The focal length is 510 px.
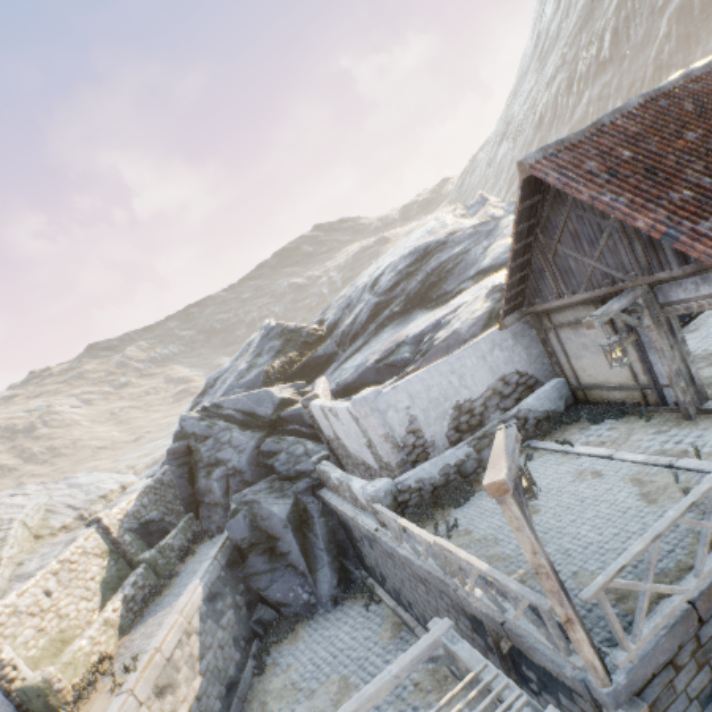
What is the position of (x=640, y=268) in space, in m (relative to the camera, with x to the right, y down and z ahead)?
(5.24, -1.58, 9.17)

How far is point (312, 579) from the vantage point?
17233 mm

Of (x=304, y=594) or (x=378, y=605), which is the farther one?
(x=304, y=594)

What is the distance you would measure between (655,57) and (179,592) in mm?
95830

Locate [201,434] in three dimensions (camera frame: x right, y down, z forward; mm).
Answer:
(-6359, 3389, 21435)

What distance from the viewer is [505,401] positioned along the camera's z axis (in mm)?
13150

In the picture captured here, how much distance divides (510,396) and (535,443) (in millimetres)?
1479

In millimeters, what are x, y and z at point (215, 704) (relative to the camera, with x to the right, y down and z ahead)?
(-3929, 9858, 13553)

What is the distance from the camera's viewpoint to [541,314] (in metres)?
12.5

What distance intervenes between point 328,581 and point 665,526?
43.8ft

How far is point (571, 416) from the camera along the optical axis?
12407 millimetres

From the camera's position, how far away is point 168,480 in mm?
23574

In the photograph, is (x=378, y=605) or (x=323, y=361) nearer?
(x=378, y=605)

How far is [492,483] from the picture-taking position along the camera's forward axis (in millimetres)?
5112

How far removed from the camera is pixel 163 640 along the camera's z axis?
1330 centimetres

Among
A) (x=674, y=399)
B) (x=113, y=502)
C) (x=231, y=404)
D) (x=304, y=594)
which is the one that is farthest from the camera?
(x=113, y=502)

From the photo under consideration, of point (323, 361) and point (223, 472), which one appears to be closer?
point (223, 472)

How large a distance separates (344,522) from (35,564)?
491 inches

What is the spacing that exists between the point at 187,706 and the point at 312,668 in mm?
3457

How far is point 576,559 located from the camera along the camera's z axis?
7.67m

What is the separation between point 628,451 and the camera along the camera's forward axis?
9.70 metres

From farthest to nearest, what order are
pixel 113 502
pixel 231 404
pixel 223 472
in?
1. pixel 113 502
2. pixel 231 404
3. pixel 223 472

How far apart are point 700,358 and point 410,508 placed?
8.11 m
